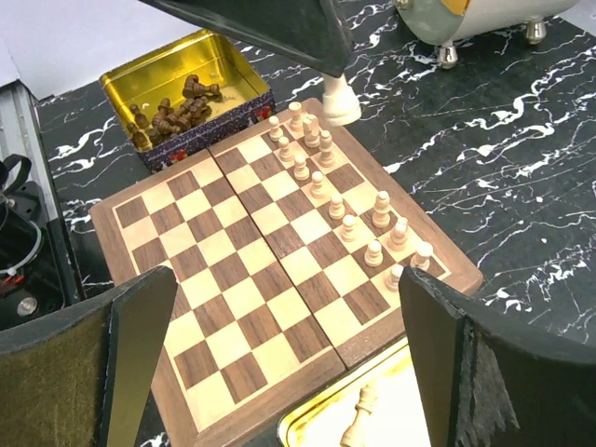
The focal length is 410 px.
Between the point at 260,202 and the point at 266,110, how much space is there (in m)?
0.127

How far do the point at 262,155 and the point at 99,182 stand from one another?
20.8cm

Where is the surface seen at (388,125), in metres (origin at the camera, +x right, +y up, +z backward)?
(0.109, 0.118, -0.483)

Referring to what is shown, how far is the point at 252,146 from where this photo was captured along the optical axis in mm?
455

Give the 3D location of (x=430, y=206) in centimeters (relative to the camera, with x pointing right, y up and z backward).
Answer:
(13.7, 1.8, -41.5)

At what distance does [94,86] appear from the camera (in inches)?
23.50

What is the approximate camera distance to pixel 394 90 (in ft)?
1.688

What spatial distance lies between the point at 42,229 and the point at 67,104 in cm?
22.5

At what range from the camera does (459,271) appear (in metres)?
0.347

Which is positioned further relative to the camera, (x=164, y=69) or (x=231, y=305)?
(x=164, y=69)

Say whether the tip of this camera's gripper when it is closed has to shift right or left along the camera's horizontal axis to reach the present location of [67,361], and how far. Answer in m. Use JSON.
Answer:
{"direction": "left", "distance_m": 0.043}

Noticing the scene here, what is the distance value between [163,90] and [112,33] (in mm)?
166

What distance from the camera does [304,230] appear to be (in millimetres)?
388

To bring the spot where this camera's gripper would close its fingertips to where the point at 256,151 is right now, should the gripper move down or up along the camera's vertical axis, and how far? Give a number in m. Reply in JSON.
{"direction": "up", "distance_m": 0.099}

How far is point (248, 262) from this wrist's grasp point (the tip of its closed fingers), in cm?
23.2

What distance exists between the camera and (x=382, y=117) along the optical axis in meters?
0.491

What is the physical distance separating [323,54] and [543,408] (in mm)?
149

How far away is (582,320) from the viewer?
33.5 cm

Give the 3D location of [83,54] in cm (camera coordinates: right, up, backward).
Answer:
(-33.3, 26.2, -63.1)

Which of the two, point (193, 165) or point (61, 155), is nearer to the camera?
point (193, 165)

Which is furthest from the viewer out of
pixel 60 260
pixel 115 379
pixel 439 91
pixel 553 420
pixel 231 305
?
pixel 439 91

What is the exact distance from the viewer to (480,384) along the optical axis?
82 mm

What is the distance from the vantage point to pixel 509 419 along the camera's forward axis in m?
0.071

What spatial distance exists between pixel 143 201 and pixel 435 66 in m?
0.404

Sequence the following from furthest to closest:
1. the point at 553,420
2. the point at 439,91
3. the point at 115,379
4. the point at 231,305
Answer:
1. the point at 439,91
2. the point at 231,305
3. the point at 115,379
4. the point at 553,420

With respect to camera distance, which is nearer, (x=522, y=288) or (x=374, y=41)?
(x=522, y=288)

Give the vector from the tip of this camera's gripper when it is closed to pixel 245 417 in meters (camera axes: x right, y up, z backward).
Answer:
(-0.035, -0.129, -0.156)
